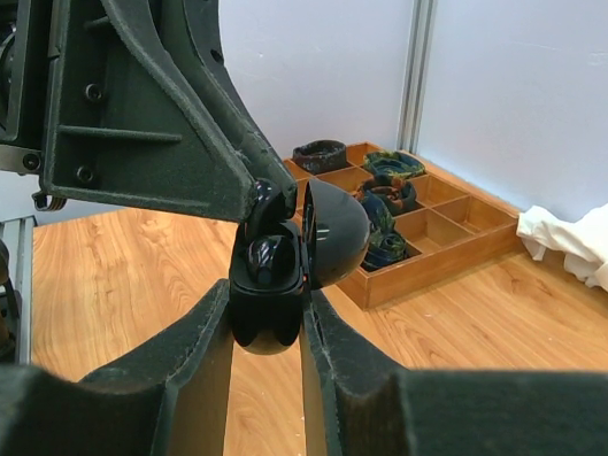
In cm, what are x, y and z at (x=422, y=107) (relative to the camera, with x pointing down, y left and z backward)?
(-24.5, -24.0, -91.9)

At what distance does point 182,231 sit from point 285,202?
0.554 m

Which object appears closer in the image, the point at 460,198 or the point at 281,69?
the point at 460,198

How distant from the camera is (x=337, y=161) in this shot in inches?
28.92

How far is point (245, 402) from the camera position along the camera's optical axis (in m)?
0.405

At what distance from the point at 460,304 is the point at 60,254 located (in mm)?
532

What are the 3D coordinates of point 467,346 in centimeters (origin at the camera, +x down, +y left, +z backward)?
(12.4, -17.0, -47.0)

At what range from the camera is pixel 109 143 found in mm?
157

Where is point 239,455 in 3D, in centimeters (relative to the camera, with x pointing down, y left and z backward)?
(18.7, 5.3, -36.1)

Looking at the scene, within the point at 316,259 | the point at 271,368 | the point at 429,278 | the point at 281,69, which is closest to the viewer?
the point at 316,259

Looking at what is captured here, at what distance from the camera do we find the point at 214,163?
0.441 feet

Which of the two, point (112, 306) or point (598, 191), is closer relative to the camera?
point (112, 306)

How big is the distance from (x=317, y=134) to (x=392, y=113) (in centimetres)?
17.6

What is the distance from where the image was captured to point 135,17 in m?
0.145

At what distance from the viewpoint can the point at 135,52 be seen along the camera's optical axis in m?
0.141

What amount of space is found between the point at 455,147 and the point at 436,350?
0.514 meters

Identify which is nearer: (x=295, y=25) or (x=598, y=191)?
(x=598, y=191)

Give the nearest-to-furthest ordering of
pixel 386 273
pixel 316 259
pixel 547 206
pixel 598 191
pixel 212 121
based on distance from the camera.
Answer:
pixel 316 259 → pixel 212 121 → pixel 386 273 → pixel 598 191 → pixel 547 206

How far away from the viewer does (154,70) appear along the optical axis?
0.141m

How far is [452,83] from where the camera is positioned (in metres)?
0.835

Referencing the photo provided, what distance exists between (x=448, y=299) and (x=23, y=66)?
1.603 feet

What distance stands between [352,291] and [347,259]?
41.5cm

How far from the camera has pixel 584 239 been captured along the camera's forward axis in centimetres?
49.8
